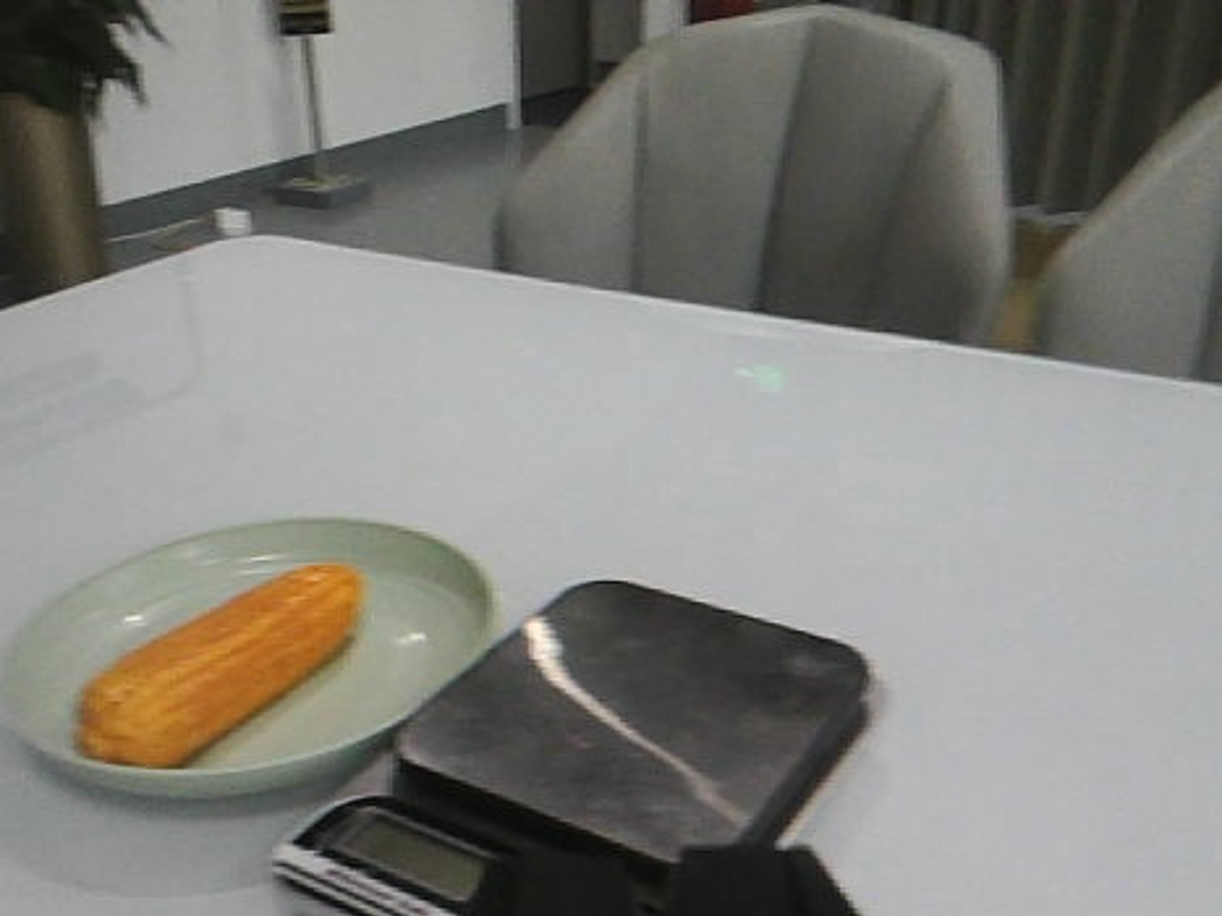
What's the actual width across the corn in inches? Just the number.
1.7
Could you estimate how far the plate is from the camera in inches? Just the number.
22.8
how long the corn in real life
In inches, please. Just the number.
5.2
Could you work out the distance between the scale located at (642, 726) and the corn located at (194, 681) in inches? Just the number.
6.7
